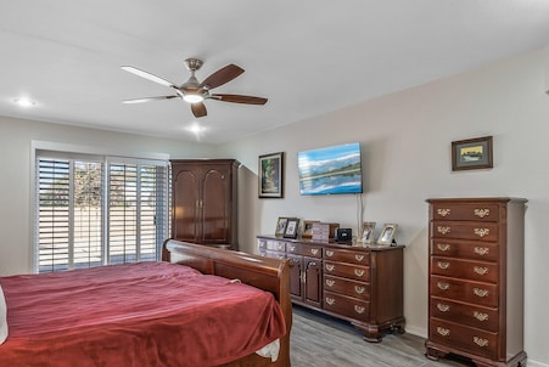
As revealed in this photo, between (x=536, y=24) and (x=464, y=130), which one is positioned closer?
(x=536, y=24)

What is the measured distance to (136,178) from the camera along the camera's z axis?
18.7 ft

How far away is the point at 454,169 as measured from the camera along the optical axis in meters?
3.43

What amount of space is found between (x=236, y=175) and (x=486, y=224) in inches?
155

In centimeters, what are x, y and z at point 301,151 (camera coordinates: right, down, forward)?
(36, -44, 500)

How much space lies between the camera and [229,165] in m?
5.73

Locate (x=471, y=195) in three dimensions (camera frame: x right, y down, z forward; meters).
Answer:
(1.79, 0.12, 3.31)

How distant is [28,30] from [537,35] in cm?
362

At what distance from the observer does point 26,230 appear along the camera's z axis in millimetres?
4570

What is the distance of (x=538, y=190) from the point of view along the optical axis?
293cm

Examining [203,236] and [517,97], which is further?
[203,236]

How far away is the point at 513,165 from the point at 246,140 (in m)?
3.94

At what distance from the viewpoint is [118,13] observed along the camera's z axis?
2.26m

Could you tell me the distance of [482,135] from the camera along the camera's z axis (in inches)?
129

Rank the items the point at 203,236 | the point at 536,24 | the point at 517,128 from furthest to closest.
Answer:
the point at 203,236
the point at 517,128
the point at 536,24

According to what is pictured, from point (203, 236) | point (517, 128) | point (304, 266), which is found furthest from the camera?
point (203, 236)

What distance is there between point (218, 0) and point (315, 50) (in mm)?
966

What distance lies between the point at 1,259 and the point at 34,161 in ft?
4.53

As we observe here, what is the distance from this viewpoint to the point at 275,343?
7.91 feet

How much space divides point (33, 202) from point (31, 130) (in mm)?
990

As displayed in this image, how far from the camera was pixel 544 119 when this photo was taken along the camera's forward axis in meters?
2.94

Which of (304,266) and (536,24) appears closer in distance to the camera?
(536,24)

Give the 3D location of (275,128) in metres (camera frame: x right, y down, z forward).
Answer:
(0.00, -0.84, 5.48)
